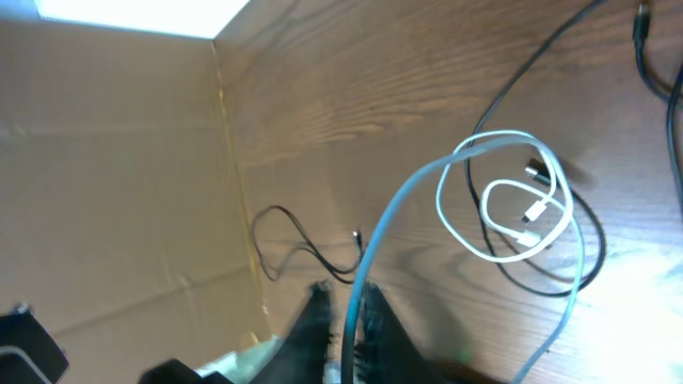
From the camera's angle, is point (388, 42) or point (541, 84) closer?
point (541, 84)

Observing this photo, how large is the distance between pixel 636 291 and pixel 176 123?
2.897ft

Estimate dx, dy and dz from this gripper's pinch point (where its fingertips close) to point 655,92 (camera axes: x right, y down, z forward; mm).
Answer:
(282, -121, 209)

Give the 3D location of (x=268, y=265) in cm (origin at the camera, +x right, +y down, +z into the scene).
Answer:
(-17.7, 19.0, 87.8)

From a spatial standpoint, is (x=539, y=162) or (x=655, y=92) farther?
(x=539, y=162)

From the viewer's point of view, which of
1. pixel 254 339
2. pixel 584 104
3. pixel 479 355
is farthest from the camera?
pixel 254 339

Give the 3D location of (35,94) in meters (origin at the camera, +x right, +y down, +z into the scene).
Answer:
(-0.586, -0.186, 0.665)

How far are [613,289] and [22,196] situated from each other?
92.4 centimetres

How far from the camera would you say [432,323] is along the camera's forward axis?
0.529 m

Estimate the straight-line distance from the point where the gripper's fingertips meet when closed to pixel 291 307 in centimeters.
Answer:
78.3

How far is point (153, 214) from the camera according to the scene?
78.4 cm

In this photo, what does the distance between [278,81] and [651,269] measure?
64.7cm

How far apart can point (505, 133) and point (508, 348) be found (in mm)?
276

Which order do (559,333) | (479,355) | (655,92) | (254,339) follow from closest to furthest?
(655,92), (559,333), (479,355), (254,339)

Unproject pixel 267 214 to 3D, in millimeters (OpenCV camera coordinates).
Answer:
(-172, 60, 841)

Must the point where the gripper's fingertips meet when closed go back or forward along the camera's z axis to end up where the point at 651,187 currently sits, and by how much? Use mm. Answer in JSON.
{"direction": "forward", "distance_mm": 222}

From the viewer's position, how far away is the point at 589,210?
1.165 ft

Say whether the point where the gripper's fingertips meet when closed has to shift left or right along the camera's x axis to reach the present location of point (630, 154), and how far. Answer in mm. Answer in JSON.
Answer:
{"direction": "right", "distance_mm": 276}

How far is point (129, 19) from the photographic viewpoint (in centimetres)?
74.9

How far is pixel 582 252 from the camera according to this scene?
0.366 m

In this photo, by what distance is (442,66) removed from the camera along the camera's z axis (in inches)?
17.56

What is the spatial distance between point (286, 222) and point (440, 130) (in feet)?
1.423

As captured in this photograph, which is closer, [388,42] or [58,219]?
[388,42]

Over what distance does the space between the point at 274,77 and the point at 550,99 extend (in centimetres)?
52.4

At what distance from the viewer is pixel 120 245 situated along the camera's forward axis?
0.738 meters

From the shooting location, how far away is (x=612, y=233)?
0.344m

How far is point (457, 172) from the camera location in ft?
1.496
